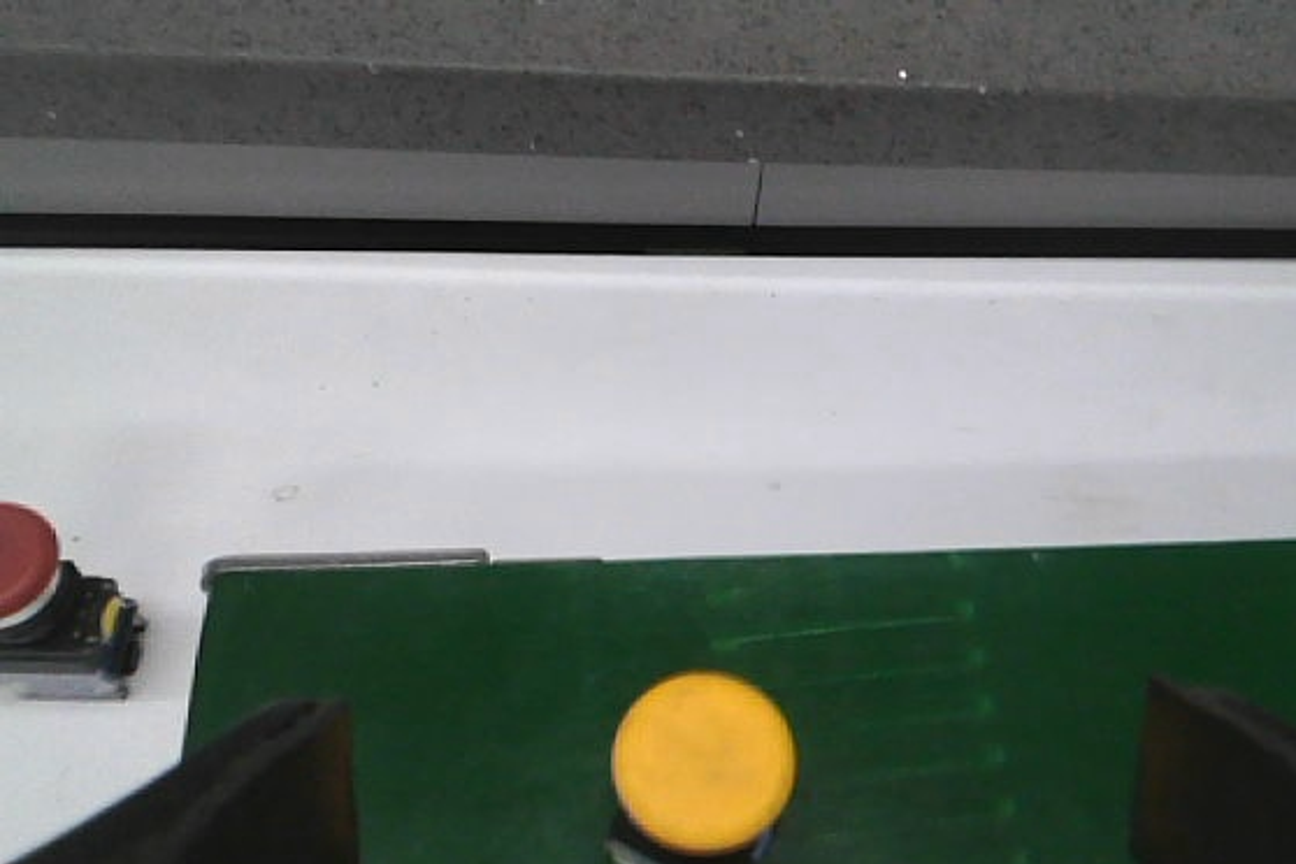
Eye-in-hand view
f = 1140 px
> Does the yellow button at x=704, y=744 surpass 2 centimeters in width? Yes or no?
yes
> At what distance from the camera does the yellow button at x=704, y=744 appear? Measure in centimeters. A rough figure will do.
about 26 centimeters
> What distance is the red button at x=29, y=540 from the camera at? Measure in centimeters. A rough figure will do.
about 32 centimeters
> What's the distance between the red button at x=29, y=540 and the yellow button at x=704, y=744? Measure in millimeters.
about 204 millimeters
